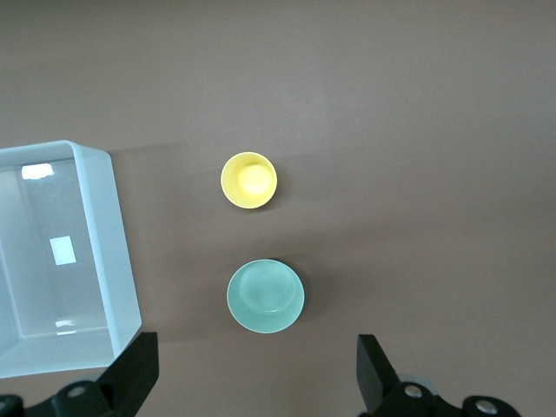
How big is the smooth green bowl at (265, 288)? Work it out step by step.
Physical size: about 12.3 cm
Edge pixels: (227, 296), (303, 296)
Size in the image = 303 - 227 = 76 px
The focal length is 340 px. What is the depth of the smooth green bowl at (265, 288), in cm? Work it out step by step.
Distance = focal length * physical size / size in the image = 340 * 12.3 / 76 = 55.0 cm
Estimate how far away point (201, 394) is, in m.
0.599
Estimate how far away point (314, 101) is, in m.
0.521
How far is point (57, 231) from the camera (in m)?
0.561
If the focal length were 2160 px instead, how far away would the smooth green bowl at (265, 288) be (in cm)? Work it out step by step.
Distance = focal length * physical size / size in the image = 2160 * 12.3 / 76 = 349.6 cm
